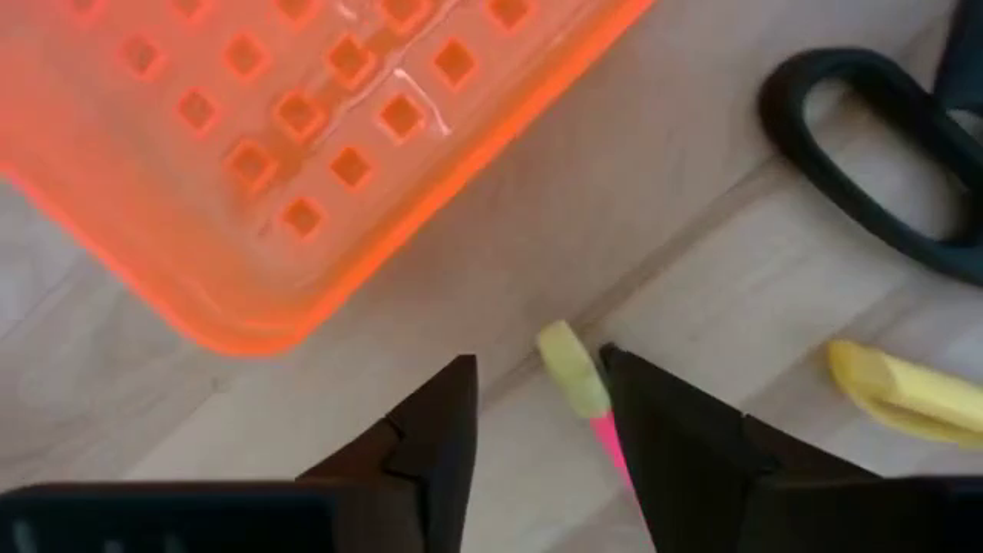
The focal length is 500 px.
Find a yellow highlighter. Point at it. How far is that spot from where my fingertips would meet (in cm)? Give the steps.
Where the fingertips would meet: at (541, 368), depth: about 11.0 cm
Yellow highlighter: at (919, 400), depth: about 12.6 cm
Ahead = object depth - fingertip depth = 12.6 - 11.0 = 1.6 cm
Right of the fingertips: about 9.9 cm
Down from the fingertips: about 1.1 cm
Straight-line distance = sqrt(ahead^2 + right^2 + down^2) = sqrt(1.6^2 + 9.9^2 + 1.1^2) = 10.1 cm
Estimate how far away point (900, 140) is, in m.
0.123
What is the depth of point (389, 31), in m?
0.121
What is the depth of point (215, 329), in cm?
12.3
